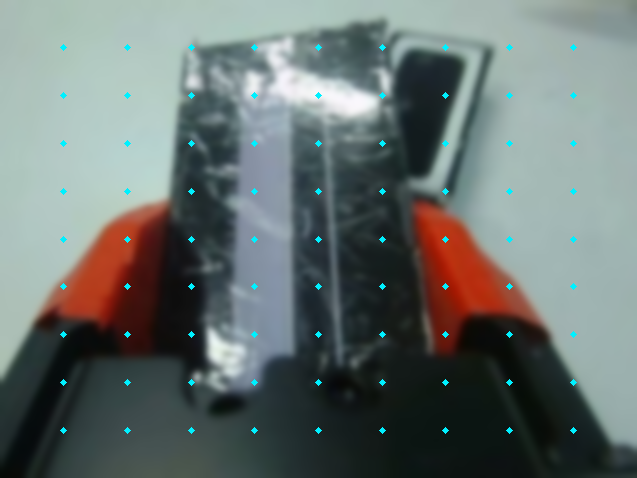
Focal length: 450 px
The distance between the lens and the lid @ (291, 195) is 12 cm.
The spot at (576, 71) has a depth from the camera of 25 cm.
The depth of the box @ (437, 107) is 20 cm.
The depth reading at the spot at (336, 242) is 11 cm.
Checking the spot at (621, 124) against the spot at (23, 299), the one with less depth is the spot at (23, 299).
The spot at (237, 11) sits 28 cm from the camera.
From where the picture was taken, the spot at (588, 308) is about 16 cm away.
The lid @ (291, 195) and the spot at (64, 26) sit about 25 cm from each other.
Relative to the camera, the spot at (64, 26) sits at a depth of 27 cm.
